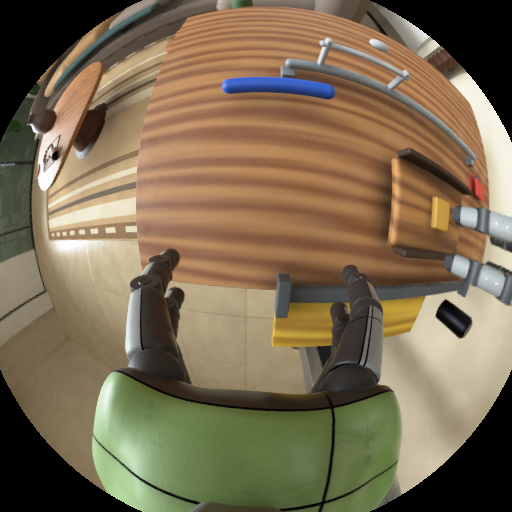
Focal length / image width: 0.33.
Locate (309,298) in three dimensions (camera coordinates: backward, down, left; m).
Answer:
(-0.210, 0.056, -0.071)

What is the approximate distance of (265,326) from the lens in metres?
1.216

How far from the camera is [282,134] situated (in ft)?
0.609

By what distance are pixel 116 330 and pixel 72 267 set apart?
1.067 m

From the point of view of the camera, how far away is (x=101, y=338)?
1.600 meters

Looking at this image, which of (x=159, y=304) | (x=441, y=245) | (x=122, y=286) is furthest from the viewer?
(x=122, y=286)

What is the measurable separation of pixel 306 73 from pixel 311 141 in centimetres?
14.2

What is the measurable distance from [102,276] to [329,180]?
2.029 metres

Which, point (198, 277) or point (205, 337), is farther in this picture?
point (205, 337)

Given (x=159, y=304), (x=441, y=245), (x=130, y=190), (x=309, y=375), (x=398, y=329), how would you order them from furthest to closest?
(x=130, y=190) → (x=309, y=375) → (x=398, y=329) → (x=441, y=245) → (x=159, y=304)

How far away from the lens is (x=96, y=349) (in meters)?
1.773

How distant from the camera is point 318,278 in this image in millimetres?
238

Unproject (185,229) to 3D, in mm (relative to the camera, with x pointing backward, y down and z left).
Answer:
(-231, -39, 103)

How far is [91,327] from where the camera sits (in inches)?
61.84

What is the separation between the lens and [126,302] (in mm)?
1291

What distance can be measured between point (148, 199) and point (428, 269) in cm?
54.2

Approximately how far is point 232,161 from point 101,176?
1.653 m

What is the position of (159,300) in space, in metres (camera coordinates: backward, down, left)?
(-0.064, 0.020, 0.043)

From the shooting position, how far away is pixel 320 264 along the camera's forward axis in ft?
0.760

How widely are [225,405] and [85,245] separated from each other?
2.188 meters

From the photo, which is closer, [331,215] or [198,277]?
[331,215]

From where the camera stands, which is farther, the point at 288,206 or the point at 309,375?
the point at 309,375

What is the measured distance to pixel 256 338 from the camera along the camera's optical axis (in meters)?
1.258
